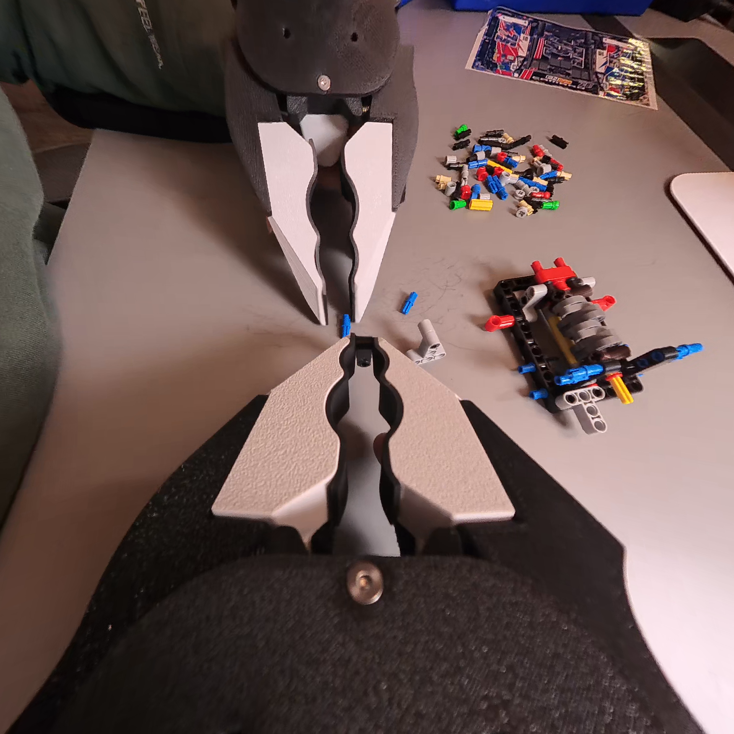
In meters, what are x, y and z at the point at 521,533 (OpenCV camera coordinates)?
(0.030, 0.033, 0.060)

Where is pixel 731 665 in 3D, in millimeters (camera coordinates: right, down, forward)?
(153, 125, 130)

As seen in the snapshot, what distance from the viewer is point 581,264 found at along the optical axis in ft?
0.733

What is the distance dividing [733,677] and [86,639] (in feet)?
0.749

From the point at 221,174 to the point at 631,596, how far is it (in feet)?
1.198

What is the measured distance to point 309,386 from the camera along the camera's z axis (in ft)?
0.326

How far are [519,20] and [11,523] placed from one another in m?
0.672

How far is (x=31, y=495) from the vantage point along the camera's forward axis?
0.145 meters

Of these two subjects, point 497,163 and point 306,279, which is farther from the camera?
point 497,163

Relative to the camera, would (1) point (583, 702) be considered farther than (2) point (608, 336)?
No

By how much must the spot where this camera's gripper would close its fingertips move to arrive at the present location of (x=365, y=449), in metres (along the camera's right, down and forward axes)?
(-0.001, 0.058, 0.008)

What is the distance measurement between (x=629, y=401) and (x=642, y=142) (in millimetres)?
298

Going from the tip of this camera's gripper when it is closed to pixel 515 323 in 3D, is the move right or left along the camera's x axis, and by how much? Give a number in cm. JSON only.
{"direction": "right", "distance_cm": 9.1}

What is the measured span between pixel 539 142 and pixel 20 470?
1.437 ft

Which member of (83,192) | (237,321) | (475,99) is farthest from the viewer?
(475,99)

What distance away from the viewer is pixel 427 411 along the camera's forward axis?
0.090 metres

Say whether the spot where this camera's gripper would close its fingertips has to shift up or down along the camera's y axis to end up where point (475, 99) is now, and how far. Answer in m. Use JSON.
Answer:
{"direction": "up", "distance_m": 0.258}

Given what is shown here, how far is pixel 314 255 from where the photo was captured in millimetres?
167

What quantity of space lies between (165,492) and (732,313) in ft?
1.090

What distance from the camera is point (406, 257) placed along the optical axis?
219 millimetres

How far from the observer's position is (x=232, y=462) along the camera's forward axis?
7.4 cm

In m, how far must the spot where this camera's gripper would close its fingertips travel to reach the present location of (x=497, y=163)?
0.227

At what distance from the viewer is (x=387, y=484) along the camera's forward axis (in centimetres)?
7.5

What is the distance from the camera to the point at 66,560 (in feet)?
0.442

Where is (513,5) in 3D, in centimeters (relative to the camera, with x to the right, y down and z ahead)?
(19.1, -47.0, 40.1)

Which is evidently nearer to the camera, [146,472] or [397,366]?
[397,366]

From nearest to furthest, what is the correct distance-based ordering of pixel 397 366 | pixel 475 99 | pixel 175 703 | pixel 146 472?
1. pixel 175 703
2. pixel 397 366
3. pixel 146 472
4. pixel 475 99
